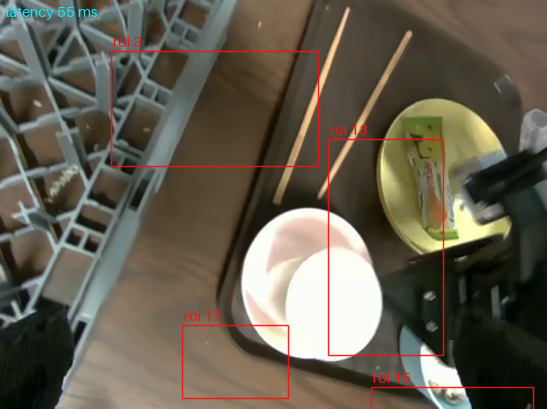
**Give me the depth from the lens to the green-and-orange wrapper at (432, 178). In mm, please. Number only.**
426

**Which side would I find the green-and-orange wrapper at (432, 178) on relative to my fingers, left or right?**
right

